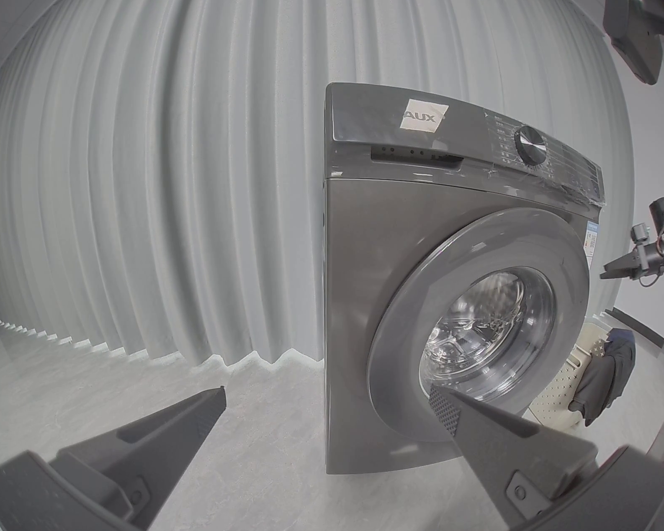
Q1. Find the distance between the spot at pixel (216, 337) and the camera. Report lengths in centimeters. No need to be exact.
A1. 86 centimeters

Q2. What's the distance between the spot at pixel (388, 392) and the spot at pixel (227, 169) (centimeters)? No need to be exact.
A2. 84 centimeters

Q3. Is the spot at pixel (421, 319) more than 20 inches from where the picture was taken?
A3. no

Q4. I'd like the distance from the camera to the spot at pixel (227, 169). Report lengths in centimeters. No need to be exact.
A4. 72 centimeters

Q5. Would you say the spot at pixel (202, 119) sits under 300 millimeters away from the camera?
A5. no

